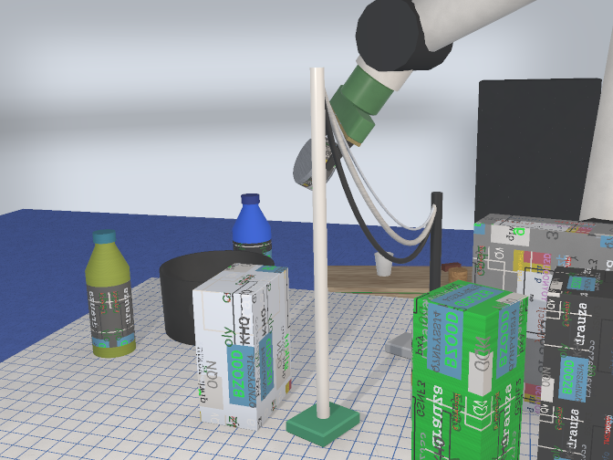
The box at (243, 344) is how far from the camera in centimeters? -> 70.8 cm
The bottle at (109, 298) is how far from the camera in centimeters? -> 90.3 cm
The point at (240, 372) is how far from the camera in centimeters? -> 71.7 cm
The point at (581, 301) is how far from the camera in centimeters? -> 47.5 cm
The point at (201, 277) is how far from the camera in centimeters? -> 109.0 cm
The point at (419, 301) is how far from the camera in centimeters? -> 58.4 cm
